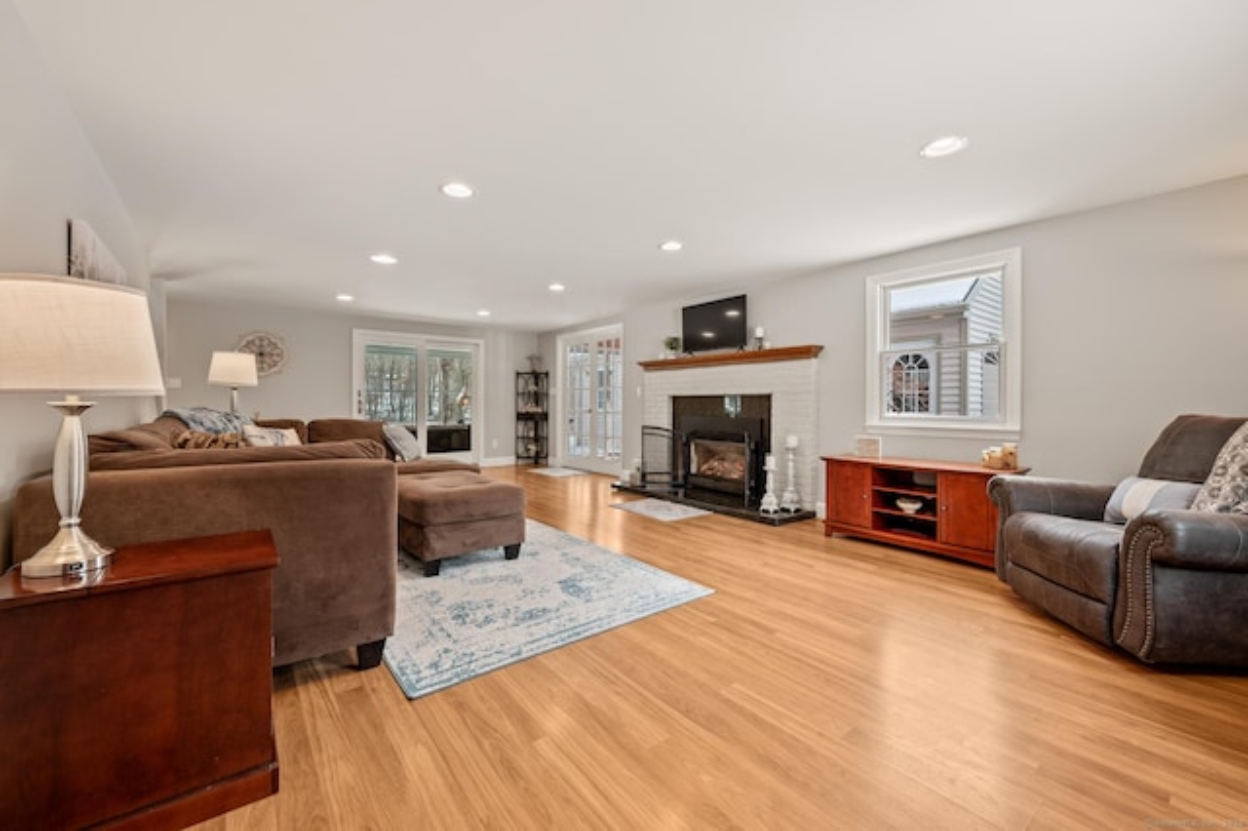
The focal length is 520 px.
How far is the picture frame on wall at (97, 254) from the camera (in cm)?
215.3
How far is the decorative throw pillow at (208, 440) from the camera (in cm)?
237.4
